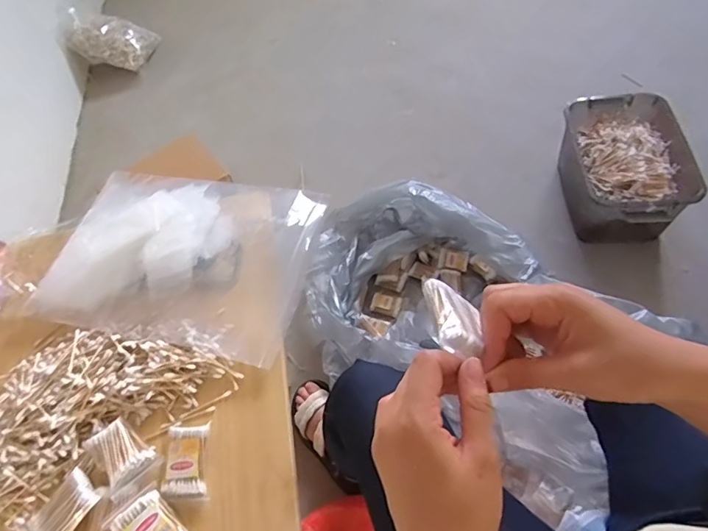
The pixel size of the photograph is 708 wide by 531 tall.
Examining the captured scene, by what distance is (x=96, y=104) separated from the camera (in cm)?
183.5

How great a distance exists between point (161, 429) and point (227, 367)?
0.349 ft

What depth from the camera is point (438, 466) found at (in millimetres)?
264

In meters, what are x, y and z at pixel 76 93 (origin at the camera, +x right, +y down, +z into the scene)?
(-1.062, -0.662, 1.816)

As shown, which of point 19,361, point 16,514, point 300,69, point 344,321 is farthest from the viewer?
point 300,69

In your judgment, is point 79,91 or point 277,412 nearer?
point 277,412

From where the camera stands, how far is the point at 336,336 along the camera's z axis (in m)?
1.060

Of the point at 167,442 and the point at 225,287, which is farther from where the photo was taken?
the point at 225,287

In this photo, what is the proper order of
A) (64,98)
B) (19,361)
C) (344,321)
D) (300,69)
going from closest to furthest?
(19,361), (344,321), (300,69), (64,98)

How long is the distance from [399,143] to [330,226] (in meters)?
0.411

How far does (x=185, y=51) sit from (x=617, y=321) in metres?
1.972

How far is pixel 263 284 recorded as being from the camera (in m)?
0.659

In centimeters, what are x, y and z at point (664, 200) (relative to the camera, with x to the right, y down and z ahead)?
(69.3, -14.5, 105.6)

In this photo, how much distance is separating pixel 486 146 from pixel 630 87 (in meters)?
0.667

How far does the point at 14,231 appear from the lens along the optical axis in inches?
66.82

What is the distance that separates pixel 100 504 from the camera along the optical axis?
0.538 m

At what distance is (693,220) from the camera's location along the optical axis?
1050 millimetres

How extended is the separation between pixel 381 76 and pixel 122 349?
154.9 cm

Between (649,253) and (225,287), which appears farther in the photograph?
(649,253)

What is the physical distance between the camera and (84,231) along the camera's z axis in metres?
0.753

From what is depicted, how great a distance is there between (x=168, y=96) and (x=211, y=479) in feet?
4.939

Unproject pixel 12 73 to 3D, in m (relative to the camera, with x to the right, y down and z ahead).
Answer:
(-1.180, -0.666, 1.638)

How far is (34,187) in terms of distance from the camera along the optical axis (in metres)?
1.726
